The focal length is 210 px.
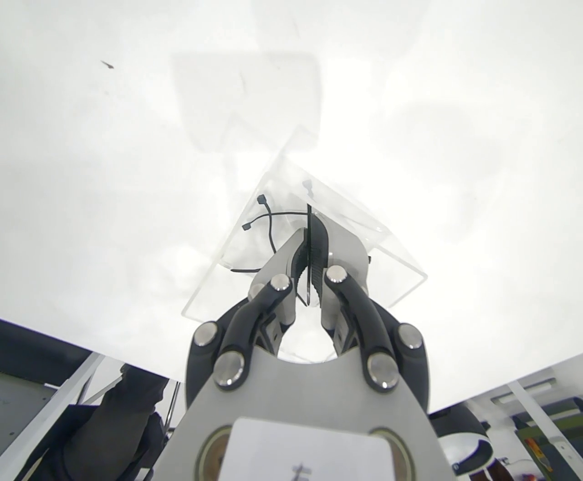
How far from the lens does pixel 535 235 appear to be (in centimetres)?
13.7

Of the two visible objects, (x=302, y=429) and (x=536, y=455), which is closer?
(x=302, y=429)

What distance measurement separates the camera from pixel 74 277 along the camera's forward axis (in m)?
0.148

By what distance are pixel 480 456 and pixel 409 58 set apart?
2431 mm

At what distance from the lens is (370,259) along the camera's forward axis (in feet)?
0.463

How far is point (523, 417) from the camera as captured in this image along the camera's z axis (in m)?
1.782

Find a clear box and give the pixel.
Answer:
(391, 259)

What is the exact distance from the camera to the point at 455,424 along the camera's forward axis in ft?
4.717

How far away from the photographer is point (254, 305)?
0.250ft

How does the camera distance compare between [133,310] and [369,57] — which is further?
[133,310]

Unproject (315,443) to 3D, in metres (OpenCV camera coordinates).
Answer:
(0.001, 0.047, 0.044)

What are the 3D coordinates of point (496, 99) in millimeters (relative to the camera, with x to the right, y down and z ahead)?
(91, -61, 99)

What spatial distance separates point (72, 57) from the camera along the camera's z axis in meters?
0.088

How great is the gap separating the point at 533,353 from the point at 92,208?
39.3 centimetres

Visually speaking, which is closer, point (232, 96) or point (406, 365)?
point (406, 365)

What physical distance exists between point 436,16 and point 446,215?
9.9 centimetres

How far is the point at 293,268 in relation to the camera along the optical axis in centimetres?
9.7

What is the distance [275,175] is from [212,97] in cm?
4.6
